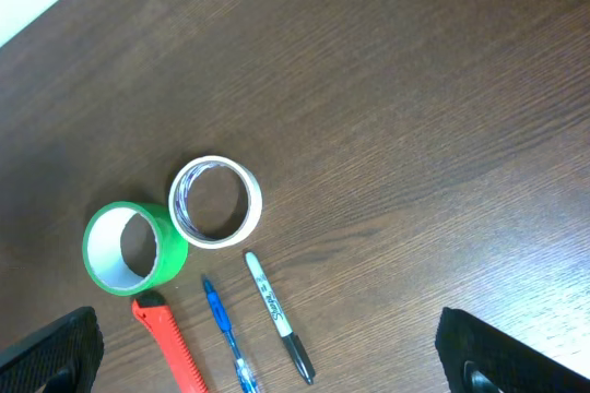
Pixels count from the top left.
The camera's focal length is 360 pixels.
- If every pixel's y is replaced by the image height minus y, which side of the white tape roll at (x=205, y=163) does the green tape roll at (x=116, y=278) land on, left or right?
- left
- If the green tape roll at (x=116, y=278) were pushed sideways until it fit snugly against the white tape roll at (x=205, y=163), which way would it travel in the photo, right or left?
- right
